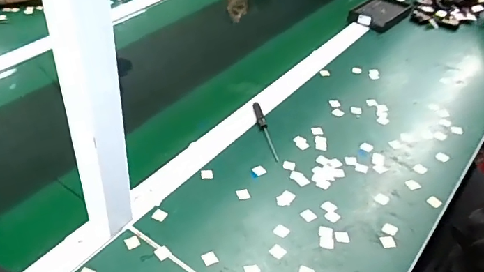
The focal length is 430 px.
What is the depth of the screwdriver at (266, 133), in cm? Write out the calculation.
Edge pixels: (256, 102), (276, 162)
True span across the line of sight ≈ 10.1 cm
Apparent span = √((276 − 256)² + (162 − 102)²) = 63 px
Depth = focal length × true span / apparent span = 430 × 10.1 / 63 = 68.9 cm
